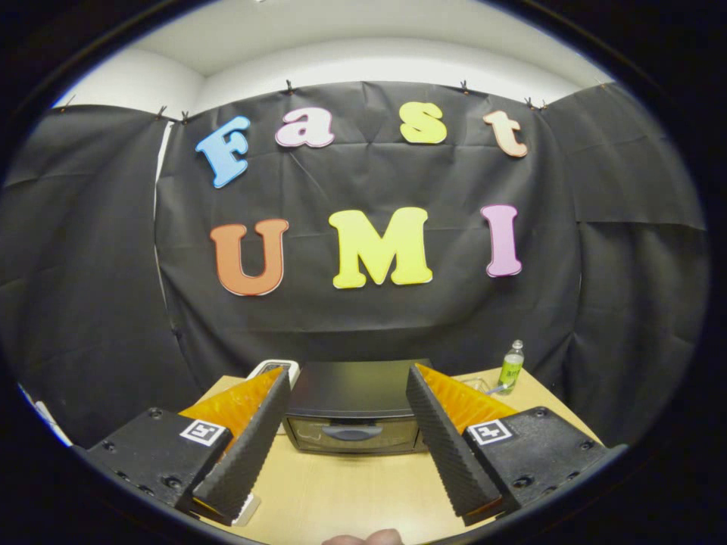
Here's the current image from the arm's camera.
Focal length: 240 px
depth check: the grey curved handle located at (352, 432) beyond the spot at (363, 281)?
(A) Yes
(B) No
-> (B) No
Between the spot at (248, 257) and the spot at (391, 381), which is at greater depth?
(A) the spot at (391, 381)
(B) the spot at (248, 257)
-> (B) the spot at (248, 257)
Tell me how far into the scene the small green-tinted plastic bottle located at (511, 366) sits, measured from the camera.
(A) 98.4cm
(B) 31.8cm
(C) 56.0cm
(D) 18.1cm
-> (C) 56.0cm
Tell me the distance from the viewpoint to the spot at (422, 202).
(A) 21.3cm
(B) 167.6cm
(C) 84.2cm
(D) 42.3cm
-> (C) 84.2cm
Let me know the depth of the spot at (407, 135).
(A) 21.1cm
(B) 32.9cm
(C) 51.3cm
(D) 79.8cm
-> (D) 79.8cm
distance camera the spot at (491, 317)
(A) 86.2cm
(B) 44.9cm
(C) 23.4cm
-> (A) 86.2cm
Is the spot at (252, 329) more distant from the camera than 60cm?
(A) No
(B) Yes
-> (B) Yes
